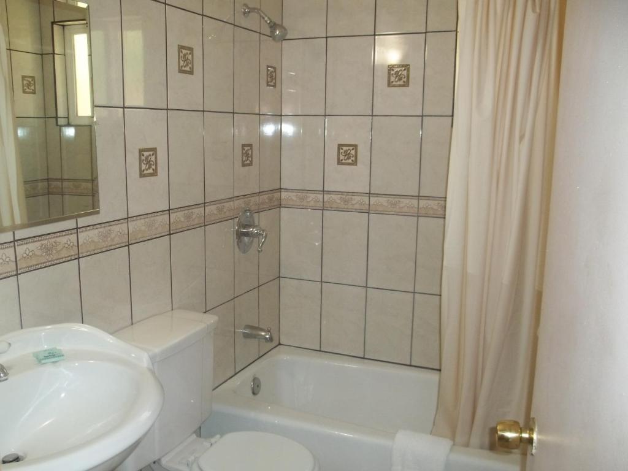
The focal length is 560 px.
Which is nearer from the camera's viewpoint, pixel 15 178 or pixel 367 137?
pixel 15 178

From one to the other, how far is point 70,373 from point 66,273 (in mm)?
327

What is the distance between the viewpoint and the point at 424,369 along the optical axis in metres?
2.73

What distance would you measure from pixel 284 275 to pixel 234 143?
2.72ft

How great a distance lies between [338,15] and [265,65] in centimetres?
42

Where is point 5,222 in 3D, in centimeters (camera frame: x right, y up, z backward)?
(-76, 3, -140)

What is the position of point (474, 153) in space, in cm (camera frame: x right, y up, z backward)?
(58, 30, -204)

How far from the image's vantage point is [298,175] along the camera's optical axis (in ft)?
9.20

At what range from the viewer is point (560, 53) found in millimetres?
1828

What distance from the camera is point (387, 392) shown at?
2.73 metres

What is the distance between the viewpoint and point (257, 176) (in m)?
2.61

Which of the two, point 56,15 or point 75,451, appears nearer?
point 75,451

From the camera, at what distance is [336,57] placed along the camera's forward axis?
2654 millimetres

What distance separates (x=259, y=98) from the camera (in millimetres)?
2564

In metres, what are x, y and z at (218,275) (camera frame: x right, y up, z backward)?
(-0.40, -0.17, -2.36)

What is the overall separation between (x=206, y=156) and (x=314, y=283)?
38.3 inches

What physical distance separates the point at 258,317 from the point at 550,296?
6.36ft

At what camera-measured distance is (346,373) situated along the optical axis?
2.79 metres

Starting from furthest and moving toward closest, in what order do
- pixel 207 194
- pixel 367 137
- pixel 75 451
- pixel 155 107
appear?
pixel 367 137, pixel 207 194, pixel 155 107, pixel 75 451

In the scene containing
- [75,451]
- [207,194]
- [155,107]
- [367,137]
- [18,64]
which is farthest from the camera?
[367,137]

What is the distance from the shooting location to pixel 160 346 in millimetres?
1676

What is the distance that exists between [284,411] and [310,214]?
1.00 m
